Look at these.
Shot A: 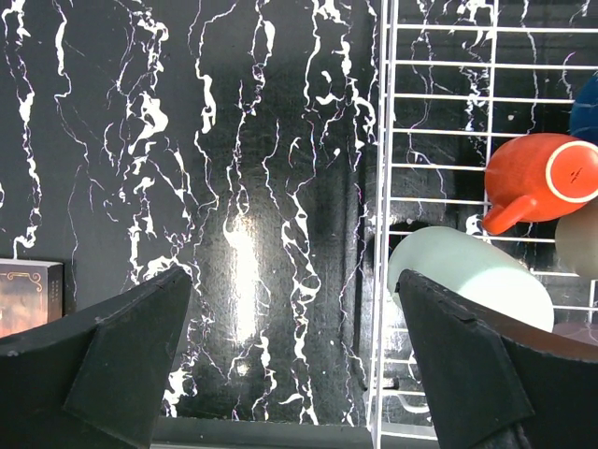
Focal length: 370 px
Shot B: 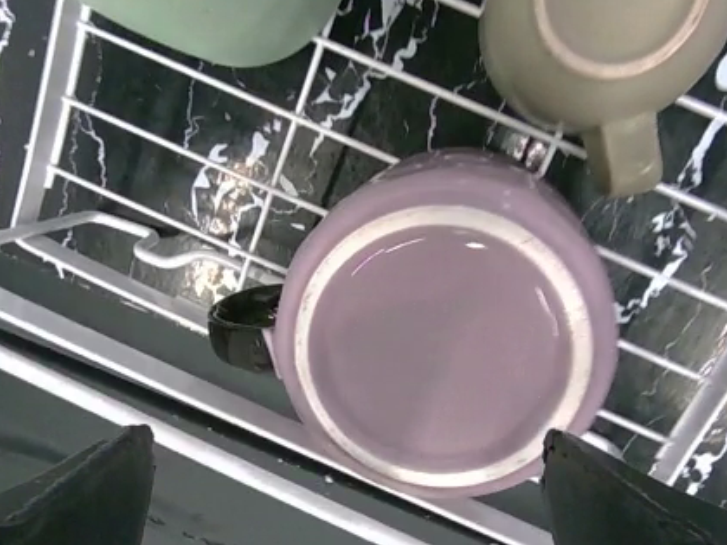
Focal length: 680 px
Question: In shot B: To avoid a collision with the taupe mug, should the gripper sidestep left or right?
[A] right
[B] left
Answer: B

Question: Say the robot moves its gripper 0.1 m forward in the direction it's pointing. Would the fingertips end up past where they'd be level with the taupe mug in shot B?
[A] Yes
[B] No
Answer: A

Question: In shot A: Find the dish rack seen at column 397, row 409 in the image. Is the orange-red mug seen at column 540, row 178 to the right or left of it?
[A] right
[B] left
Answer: A

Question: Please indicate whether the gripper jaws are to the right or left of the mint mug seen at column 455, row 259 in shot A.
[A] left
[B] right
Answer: A

